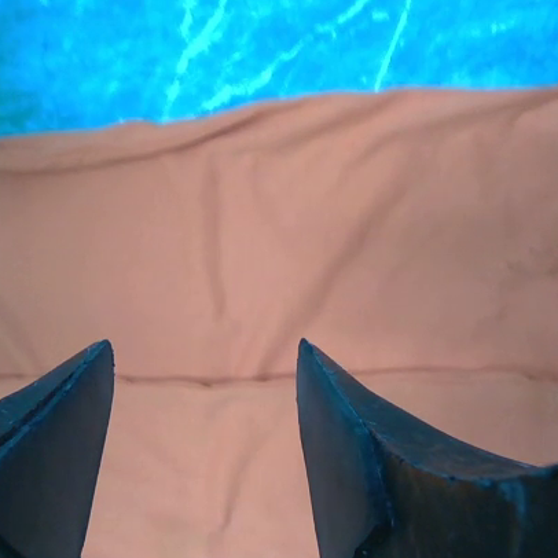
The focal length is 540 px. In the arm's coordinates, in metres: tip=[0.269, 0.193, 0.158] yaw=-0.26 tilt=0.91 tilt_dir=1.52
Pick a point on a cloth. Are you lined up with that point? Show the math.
Cloth: pixel (434, 234)
Spot straight below the gripper: (285, 326)
Error right in the image ≈ 0.077 m
Error up in the image ≈ 0.048 m
Image right, in the arm's axes = (cos(yaw), sin(yaw)) = (cos(-0.26), sin(-0.26)) = (0.966, -0.257)
Image up, in the arm's axes = (-sin(yaw), cos(yaw)) = (0.257, 0.966)
Move = error right × image right + error up × image up = 0.077 × (0.966, -0.257) + 0.048 × (0.257, 0.966) = (0.087, 0.027) m
New position = tip + move = (0.269, 0.193) + (0.087, 0.027) = (0.356, 0.220) m
Length of the move = √(0.087² + 0.027²) = 0.091 m
Lined up (within 0.02 m)? 0.091 ≥ 0.02, so no
